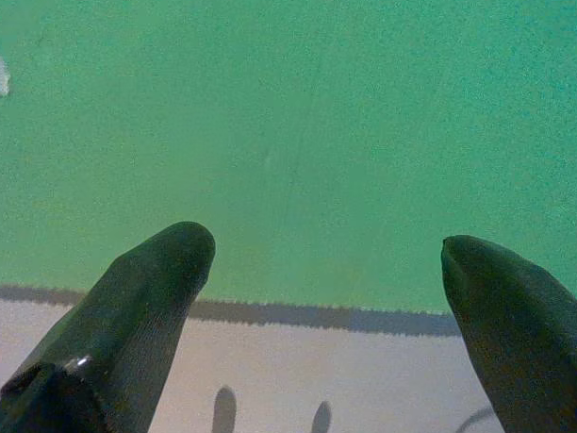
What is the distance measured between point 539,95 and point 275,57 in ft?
0.33

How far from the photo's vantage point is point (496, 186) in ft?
0.54

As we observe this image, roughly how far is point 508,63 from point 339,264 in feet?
0.36

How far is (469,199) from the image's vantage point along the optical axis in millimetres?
169

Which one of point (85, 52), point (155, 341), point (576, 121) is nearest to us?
point (155, 341)

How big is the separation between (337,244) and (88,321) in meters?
0.13

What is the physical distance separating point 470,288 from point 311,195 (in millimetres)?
87

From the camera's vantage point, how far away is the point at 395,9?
0.12 m

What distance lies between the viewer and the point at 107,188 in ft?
0.50

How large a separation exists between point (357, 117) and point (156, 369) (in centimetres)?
10.7

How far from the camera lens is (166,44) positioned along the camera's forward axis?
0.12 meters

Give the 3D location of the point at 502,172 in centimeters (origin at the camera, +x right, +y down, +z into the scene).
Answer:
(9.0, -1.9, 16.1)

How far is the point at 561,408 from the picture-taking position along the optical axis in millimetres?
60

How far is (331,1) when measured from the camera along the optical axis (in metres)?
0.12

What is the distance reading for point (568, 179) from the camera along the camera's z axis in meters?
0.17

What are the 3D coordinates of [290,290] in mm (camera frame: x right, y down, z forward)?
(1, 37, 195)

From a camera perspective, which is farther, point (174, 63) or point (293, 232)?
point (293, 232)

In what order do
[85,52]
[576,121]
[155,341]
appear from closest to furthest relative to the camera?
[155,341] → [85,52] → [576,121]

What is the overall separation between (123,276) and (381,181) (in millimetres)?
116

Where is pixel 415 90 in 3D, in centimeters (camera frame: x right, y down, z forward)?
(4.5, -4.5, 13.6)

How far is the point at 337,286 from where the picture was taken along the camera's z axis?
19.7cm

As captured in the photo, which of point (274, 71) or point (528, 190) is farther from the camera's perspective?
point (528, 190)

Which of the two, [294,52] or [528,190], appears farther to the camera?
[528,190]
